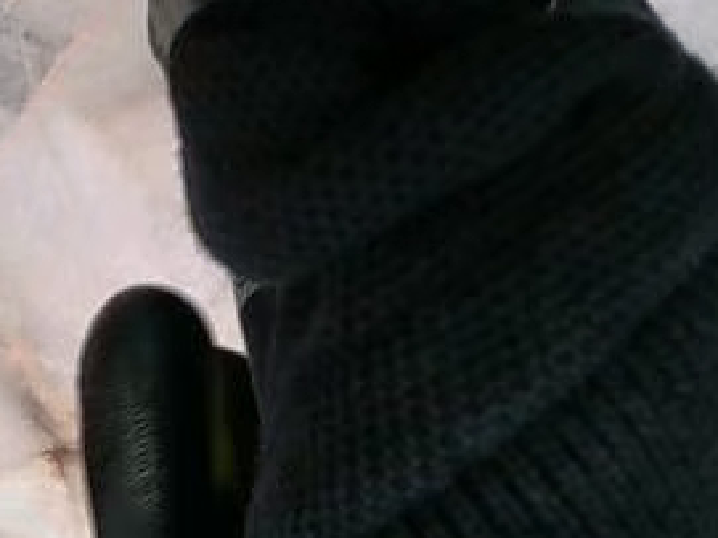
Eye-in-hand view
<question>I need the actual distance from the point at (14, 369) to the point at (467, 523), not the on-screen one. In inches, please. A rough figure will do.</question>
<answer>36 in.</answer>
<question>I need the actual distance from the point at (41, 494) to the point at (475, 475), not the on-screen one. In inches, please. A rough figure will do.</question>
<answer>39 in.</answer>
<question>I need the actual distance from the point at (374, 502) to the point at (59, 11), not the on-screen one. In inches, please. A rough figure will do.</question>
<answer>30 in.</answer>
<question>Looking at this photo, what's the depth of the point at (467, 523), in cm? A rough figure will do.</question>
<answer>6 cm.</answer>
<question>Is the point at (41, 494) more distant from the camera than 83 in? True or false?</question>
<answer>False.</answer>
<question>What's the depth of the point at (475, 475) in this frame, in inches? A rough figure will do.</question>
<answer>2 in.</answer>
